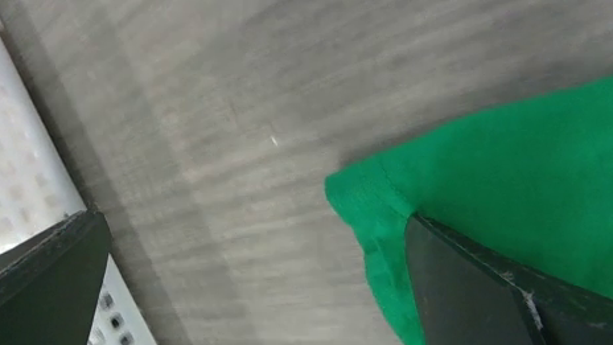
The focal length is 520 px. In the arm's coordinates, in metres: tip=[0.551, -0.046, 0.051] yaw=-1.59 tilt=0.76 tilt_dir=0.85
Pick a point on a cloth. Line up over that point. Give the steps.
Cloth: pixel (567, 181)
Going straight down, the gripper lands at: (312, 185)
Gap right in the image ≈ 0.072 m
Gap up in the image ≈ 0.023 m
Image right, in the arm's axes = (cos(yaw), sin(yaw)) = (cos(-1.59), sin(-1.59)) = (-0.019, -1.000)
Image up, in the arm's axes = (-sin(yaw), cos(yaw)) = (1.000, -0.019)
Move = gap right × image right + gap up × image up = 0.072 × (-0.019, -1.000) + 0.023 × (1.000, -0.019) = (0.022, -0.072) m
Goal = tip + move = (0.551, -0.046) + (0.022, -0.072) = (0.573, -0.118) m
Distance to move = √(0.022² + (-0.072)²) = 0.075 m
Lined up to begin with (within 0.02 m)? 0.075 ≥ 0.02, so no
